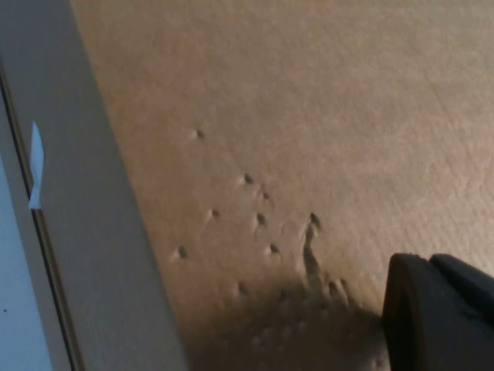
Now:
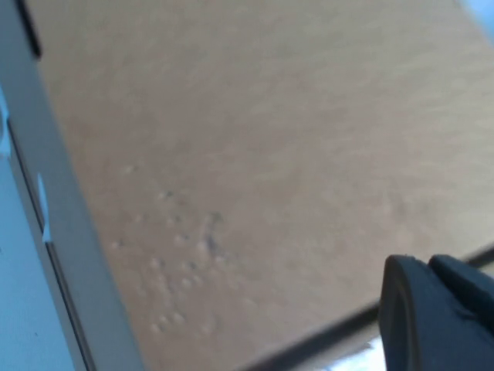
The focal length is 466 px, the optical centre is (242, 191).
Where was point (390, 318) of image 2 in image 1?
on the gripper
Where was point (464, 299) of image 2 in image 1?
on the gripper
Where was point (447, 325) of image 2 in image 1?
on the gripper
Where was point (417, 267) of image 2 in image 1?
on the gripper
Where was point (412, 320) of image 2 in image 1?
on the gripper
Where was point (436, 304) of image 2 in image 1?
on the gripper
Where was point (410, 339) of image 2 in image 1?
on the gripper
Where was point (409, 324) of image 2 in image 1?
on the gripper
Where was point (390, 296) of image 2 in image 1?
on the gripper
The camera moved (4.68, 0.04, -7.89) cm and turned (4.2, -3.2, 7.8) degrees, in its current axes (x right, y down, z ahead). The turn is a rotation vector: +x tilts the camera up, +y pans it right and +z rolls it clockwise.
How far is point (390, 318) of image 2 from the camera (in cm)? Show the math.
Same point in image 1: it moves with the camera, so can't triangulate
Estimated depth ≈ 10.9 cm
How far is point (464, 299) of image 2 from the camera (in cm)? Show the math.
Same point in image 1: it moves with the camera, so can't triangulate
Estimated depth ≈ 9.2 cm
